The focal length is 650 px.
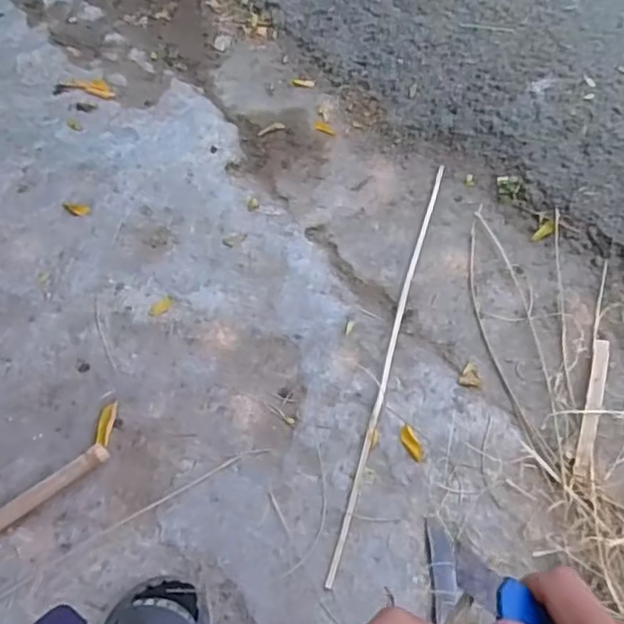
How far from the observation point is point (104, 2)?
1782mm

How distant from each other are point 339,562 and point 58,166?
0.99 m

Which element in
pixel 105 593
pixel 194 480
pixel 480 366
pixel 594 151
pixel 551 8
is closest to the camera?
pixel 105 593

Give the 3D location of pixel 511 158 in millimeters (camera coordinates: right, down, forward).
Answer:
(417, -321, 1359)

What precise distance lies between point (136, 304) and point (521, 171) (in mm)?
815

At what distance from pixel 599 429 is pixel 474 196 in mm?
529

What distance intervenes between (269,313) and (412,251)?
31.0 cm

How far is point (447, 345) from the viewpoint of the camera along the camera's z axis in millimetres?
1156

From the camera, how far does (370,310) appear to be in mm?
1196

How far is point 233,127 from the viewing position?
150.0 cm

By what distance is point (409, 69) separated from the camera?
1509 mm

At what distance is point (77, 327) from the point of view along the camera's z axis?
3.735 ft

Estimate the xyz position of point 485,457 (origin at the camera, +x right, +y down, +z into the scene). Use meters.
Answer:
(0.274, 0.230, 1.029)

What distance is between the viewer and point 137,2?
1.78m

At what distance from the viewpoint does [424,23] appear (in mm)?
1592

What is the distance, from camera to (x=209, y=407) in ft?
3.49

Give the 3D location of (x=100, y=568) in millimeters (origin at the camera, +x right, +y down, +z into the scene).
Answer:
(-295, 357, 907)

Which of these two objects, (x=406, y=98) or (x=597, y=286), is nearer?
(x=597, y=286)

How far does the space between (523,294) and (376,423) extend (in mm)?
388

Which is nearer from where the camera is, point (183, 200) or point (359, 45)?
point (183, 200)

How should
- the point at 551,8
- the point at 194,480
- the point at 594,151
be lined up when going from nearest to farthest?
the point at 194,480 < the point at 594,151 < the point at 551,8

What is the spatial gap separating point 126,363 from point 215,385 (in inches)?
6.14

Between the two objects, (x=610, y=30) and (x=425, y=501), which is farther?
(x=610, y=30)
